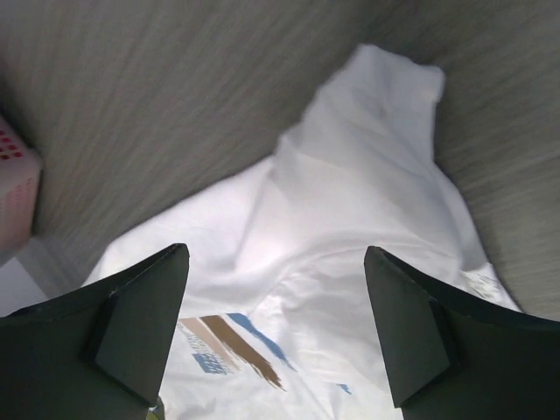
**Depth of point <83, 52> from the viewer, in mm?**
268 millimeters

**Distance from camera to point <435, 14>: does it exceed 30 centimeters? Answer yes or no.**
No

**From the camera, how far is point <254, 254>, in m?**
0.250 meters

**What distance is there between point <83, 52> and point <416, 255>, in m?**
0.285 meters

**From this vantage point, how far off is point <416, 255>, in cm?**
17.6 centimeters

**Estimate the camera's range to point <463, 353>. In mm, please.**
70 millimeters

